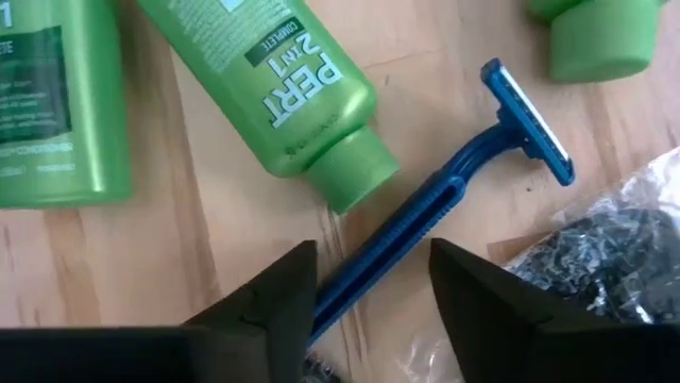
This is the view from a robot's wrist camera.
> Would pushing the blue razor near (457,182) to the right, as seen from the camera, move it toward the green bottle near (287,96)?
no
> Which side edge of the image does the green bottle near (287,96) manage to be nearer to than the blue razor near (457,182), left or right?
left
> Reading the picture as a north-up map, is the blue razor near (457,182) further north than the green bottle near (287,96)?
no
